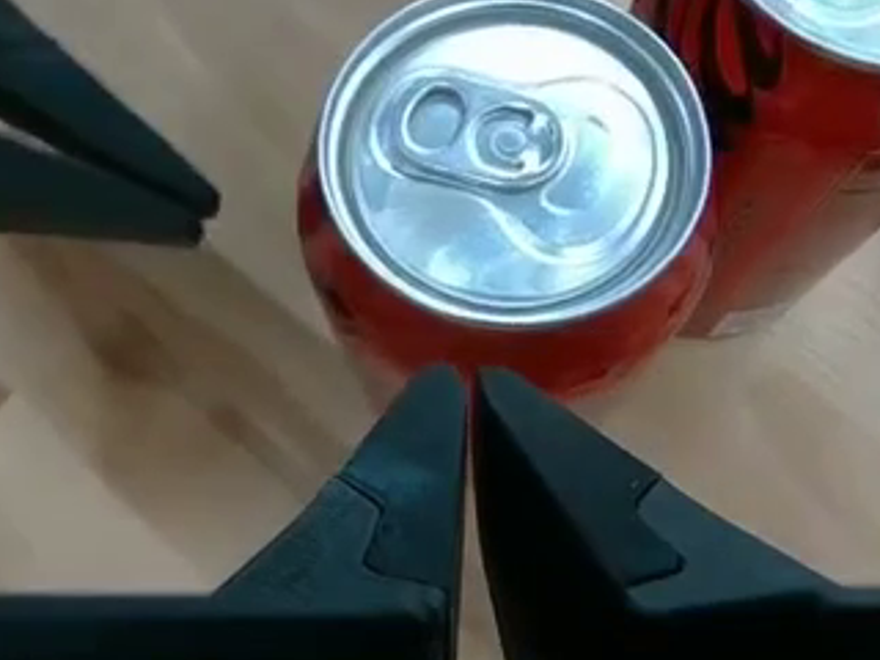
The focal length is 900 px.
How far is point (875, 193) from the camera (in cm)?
14.9
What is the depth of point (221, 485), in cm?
27.5
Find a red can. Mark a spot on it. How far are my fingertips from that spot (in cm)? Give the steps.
Where the fingertips would meet: at (485, 413), depth ~ 10.9 cm
Red can: at (518, 158), depth ~ 12.4 cm
Ahead = object depth - fingertip depth = 12.4 - 10.9 = 1.5 cm
Right of the fingertips ~ 0.6 cm
Down from the fingertips ~ -3.3 cm
Total distance = sqrt(ahead**2 + right**2 + down**2) = sqrt(1.5**2 + 0.6**2 + (-3.3)**2) = 3.7 cm
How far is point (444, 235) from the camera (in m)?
0.121
